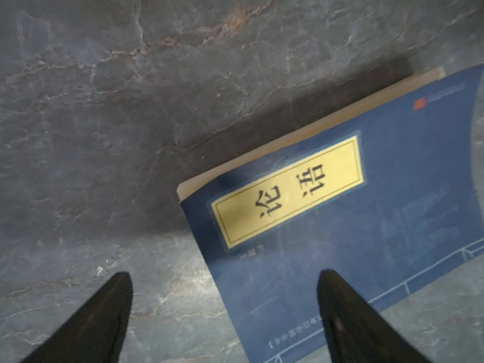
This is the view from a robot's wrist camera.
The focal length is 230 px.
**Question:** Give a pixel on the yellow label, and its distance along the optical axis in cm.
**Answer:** <289, 191>, 13.2 centimeters

